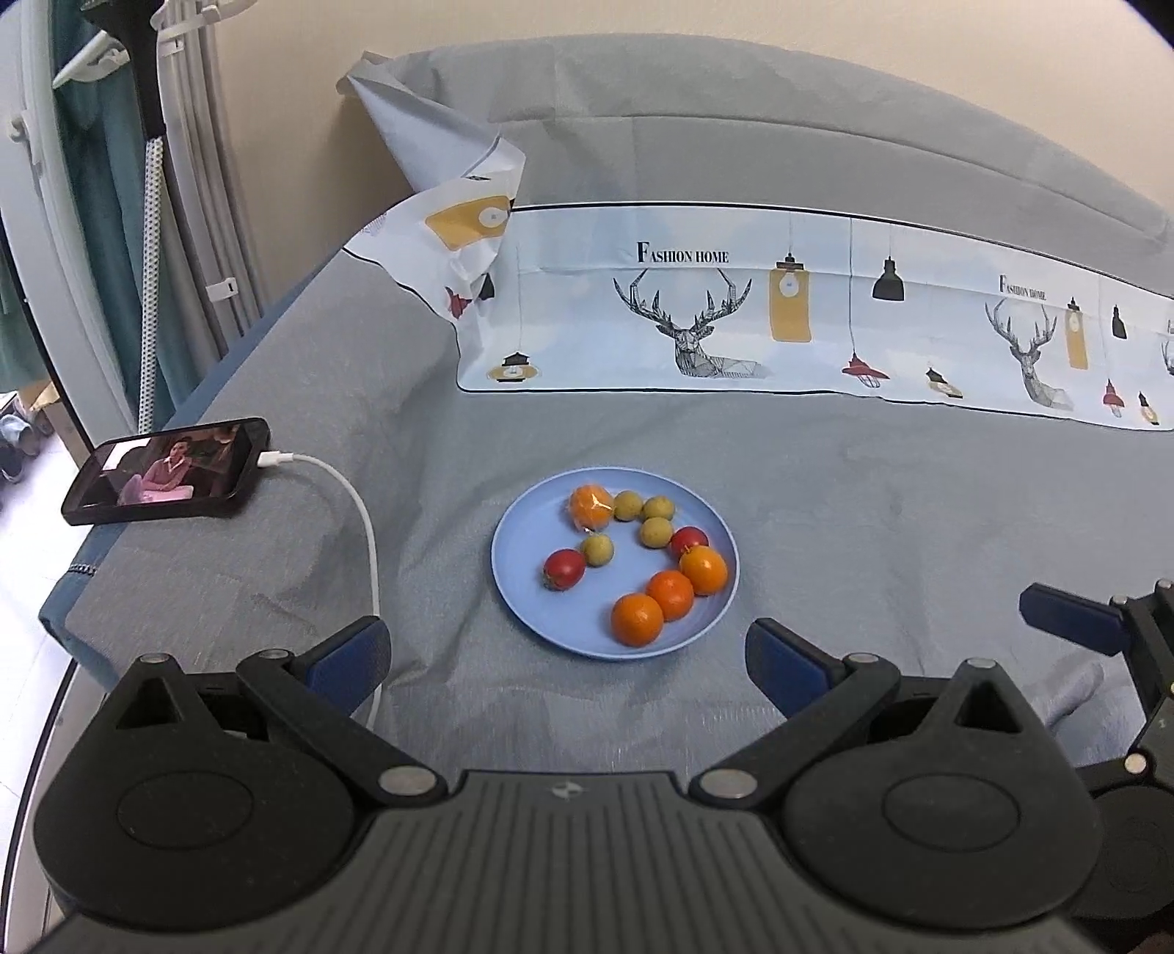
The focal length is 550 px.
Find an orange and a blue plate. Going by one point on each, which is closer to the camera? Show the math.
Orange: pixel (637, 621), depth ≈ 36.7 cm
Blue plate: pixel (536, 525), depth ≈ 45.9 cm
Comparison: 36.7 < 45.9
Closer: orange
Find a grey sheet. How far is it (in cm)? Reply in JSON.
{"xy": [894, 531], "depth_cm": 46.1}
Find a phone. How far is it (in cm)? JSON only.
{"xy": [189, 472], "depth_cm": 26.9}
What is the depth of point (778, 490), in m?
0.509
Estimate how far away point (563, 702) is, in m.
0.337
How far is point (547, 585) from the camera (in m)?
0.418
